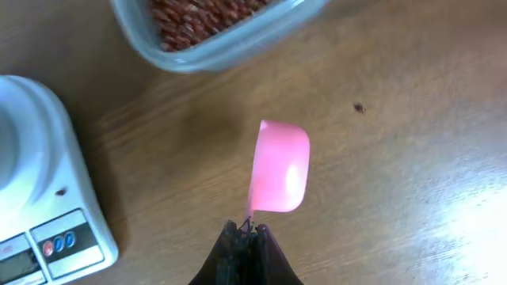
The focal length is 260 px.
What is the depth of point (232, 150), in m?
0.228
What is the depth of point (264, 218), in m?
0.221
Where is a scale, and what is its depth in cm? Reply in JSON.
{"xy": [59, 246], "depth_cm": 24.5}
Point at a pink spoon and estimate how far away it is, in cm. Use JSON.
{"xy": [282, 149], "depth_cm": 11.8}
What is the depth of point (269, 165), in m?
0.116
